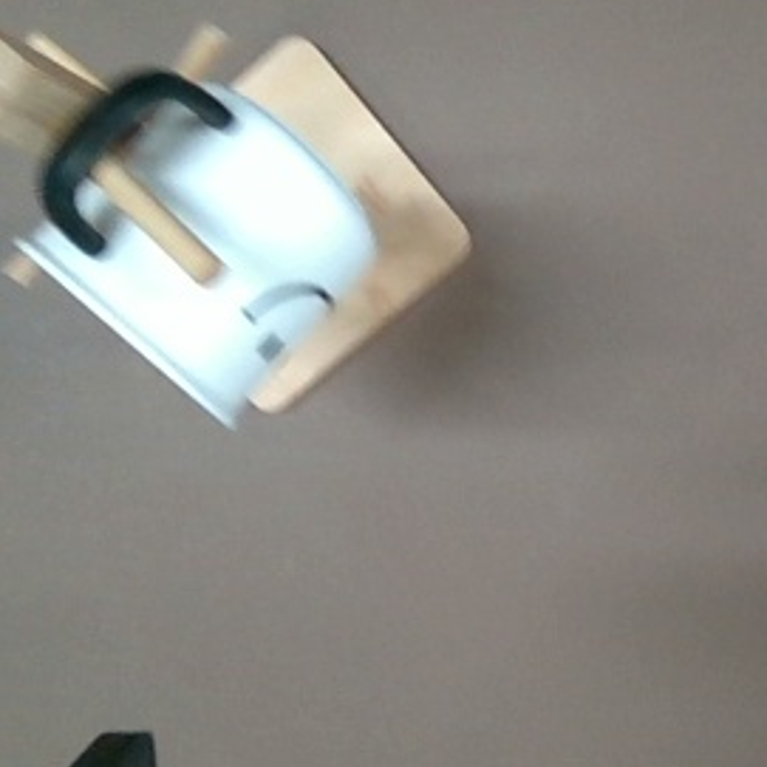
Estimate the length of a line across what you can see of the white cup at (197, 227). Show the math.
Real span ~ 8.5 cm
Edges: (111, 327), (283, 128)
Span in pixels = sqrt((283 - 111)**2 + (327 - 128)**2) = 263 px
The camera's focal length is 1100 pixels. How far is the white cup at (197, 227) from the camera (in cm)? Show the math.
Distance = focal length * real span / span in pixels = 1100 * 8.5 / 263 = 35.6 cm
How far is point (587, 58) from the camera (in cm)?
64.0
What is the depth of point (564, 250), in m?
0.641
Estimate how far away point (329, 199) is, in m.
0.368
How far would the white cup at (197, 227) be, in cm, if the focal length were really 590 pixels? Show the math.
Distance = focal length * real span / span in pixels = 590 * 8.5 / 263 = 19.1 cm
